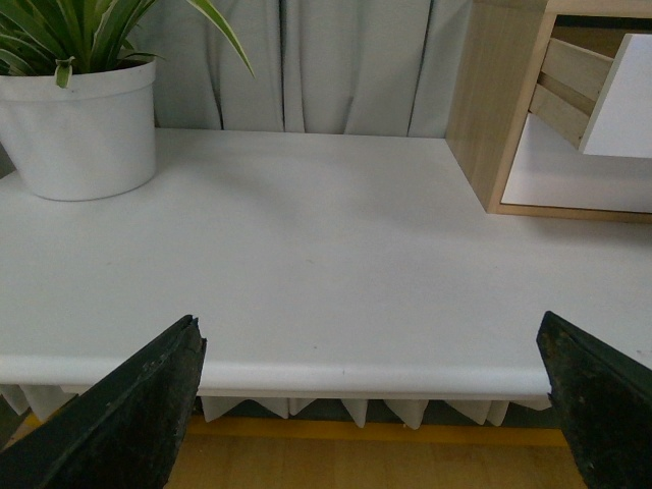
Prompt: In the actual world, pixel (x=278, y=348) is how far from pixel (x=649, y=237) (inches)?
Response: Estimated: 15.9 inches.

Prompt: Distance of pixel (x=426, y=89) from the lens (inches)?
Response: The depth is 24.5 inches.

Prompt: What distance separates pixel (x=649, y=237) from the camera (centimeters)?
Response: Somewhere near 42.1 centimeters.

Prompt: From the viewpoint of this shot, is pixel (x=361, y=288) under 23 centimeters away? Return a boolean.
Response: False

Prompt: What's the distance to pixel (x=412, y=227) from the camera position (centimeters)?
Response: Approximately 43.1 centimeters.

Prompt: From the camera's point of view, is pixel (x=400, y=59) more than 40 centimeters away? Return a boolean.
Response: True

